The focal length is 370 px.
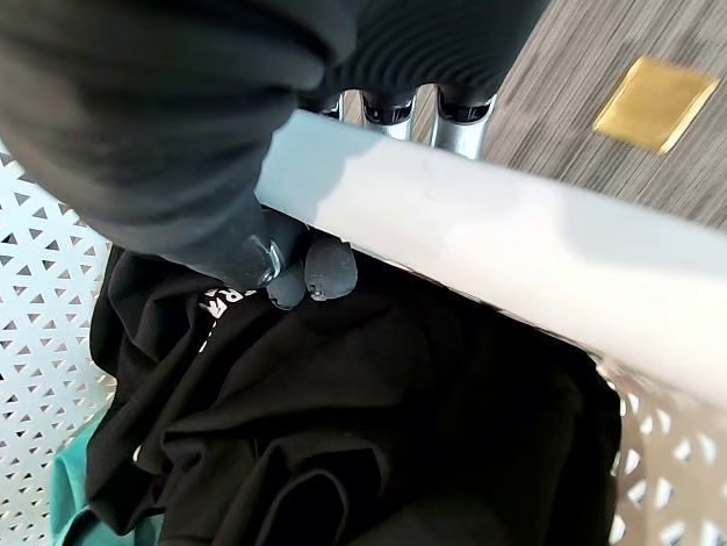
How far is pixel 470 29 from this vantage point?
68 millimetres

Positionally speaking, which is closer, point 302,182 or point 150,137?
point 150,137

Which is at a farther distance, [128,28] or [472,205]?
[472,205]

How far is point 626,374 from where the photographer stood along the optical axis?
0.080m

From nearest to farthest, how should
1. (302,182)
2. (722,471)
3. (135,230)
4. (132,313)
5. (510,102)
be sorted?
1. (722,471)
2. (135,230)
3. (302,182)
4. (132,313)
5. (510,102)

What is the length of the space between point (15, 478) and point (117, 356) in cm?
13.6

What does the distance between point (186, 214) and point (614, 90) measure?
0.750m

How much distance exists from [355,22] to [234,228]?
1.78 inches

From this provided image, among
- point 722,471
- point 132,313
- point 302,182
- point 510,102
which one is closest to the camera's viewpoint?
point 722,471

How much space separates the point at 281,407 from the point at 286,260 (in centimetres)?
4.5

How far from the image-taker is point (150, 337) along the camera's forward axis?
0.151 metres

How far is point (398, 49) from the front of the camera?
2.78 inches

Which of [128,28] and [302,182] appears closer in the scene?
[128,28]

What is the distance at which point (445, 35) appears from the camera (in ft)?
0.223

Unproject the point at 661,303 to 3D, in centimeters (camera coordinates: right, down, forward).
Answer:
(5.4, 0.6, 6.9)

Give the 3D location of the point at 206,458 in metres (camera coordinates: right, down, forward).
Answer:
(-0.052, 0.061, 0.116)

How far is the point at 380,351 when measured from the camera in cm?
10.8

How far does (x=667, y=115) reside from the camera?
1.895 feet

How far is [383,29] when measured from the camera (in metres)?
0.065

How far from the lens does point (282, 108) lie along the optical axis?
6.2cm

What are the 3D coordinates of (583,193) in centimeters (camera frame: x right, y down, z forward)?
(4.2, -1.5, 7.3)

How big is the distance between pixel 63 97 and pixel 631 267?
0.302 feet

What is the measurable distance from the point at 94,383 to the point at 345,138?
24.3cm
